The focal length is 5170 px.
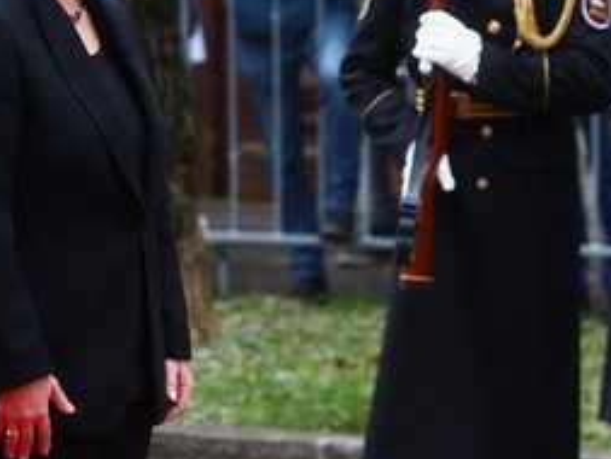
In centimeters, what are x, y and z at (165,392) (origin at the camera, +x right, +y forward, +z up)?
(-25, 917, -29)

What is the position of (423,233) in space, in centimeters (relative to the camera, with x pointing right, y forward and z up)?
(29, 1262, -1)

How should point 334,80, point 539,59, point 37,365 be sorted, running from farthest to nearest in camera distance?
point 334,80
point 539,59
point 37,365

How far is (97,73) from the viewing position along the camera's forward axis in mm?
9065

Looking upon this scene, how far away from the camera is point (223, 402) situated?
16.8 m

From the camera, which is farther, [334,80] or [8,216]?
[334,80]

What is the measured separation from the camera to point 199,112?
22.8 meters

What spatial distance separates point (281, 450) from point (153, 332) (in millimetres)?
6891

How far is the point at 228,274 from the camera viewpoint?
20.6 m

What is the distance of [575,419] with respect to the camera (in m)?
12.8

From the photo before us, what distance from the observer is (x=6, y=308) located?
866 cm

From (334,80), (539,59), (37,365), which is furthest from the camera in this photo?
(334,80)

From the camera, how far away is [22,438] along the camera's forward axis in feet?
28.6

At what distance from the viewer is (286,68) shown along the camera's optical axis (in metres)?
20.1

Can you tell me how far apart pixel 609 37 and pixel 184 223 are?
5115 millimetres

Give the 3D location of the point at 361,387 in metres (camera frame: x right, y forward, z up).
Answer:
(0.18, 16.97, -0.52)

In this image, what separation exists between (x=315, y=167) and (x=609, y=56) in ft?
30.5

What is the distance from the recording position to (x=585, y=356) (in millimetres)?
17948

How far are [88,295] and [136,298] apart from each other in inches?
6.3

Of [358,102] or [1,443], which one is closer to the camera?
[1,443]

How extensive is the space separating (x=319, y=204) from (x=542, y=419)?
740 cm

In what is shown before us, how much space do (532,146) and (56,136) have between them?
4.06 metres

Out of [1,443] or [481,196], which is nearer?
[1,443]
